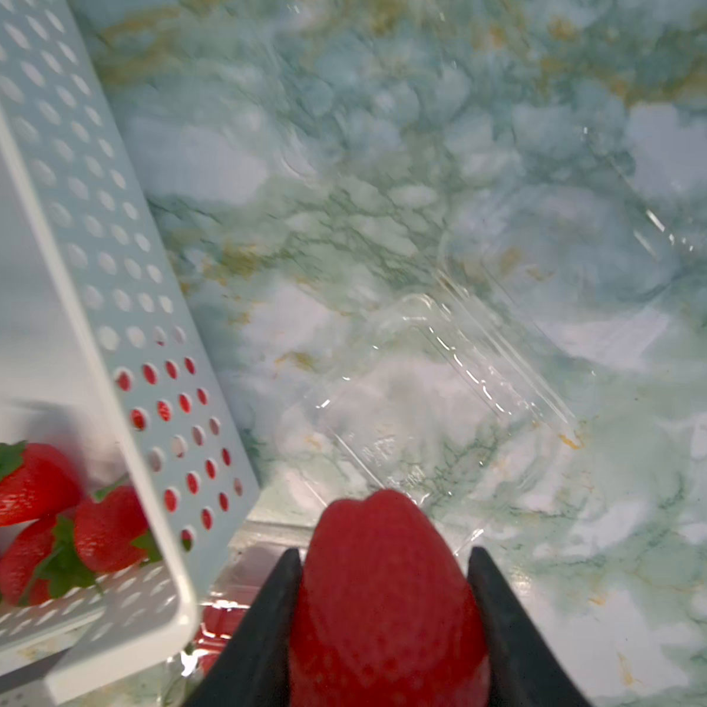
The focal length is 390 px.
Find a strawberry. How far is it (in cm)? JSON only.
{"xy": [387, 631], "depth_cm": 6.6}
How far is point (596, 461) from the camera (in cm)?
20.7
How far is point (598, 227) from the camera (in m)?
0.20
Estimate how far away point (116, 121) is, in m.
0.21
